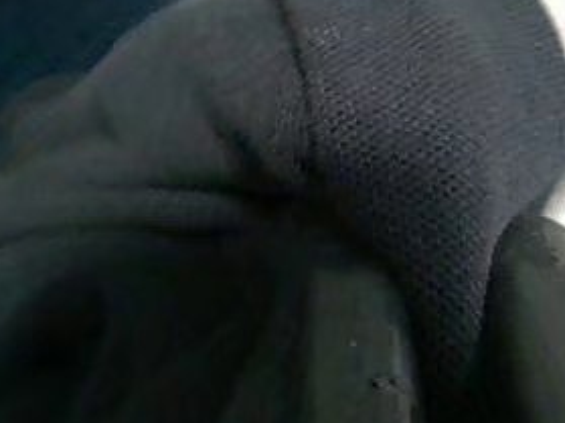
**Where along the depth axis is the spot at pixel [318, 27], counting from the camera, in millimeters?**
84 mm

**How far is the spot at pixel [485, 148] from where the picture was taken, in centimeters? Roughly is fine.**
8 cm

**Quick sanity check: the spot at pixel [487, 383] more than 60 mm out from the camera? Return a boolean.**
True

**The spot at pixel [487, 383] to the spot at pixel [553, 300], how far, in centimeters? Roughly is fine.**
1 cm

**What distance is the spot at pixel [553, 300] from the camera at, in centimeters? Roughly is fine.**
7 cm

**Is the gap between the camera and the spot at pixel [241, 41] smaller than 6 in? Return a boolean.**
True

